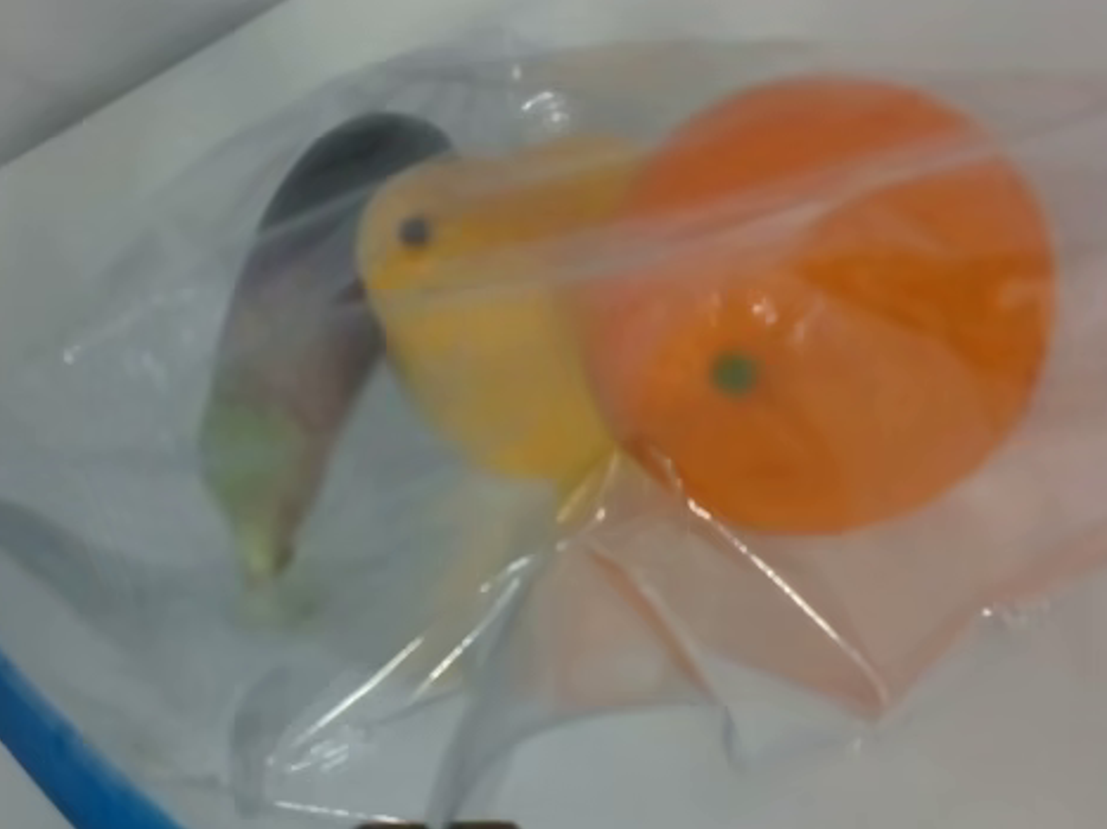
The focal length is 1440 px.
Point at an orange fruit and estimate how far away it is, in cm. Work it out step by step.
Position in the image: (821, 346)
Edges: (820, 76), (820, 531)
Size in the image = 531 - 76 = 455 px
Physical size ≈ 9.9 cm
Distance = focal length × physical size / size in the image = 1440 × 9.9 / 455 = 31.3 cm
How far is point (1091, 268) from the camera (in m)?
0.27
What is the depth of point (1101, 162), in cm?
27.1
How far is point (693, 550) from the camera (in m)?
0.31
